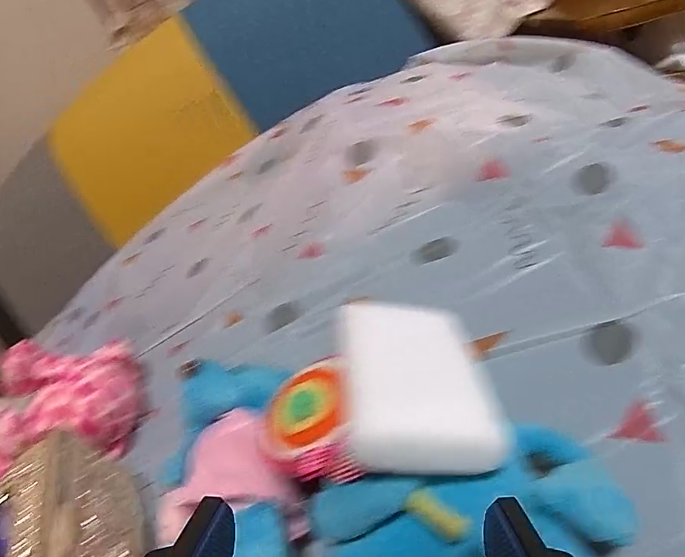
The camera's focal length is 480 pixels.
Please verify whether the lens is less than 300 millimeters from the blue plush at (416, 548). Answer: yes
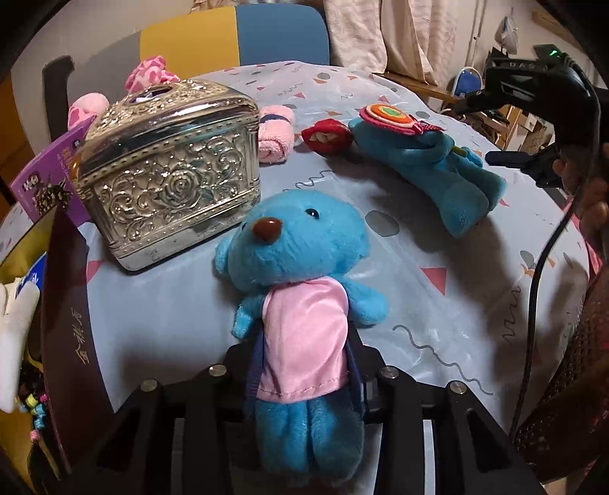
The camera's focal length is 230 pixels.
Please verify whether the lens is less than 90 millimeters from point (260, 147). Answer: no
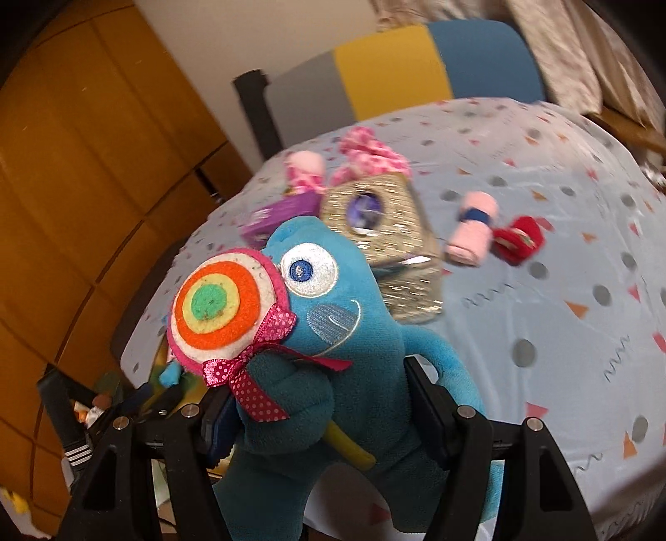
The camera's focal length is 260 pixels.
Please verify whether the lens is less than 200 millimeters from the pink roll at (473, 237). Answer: no
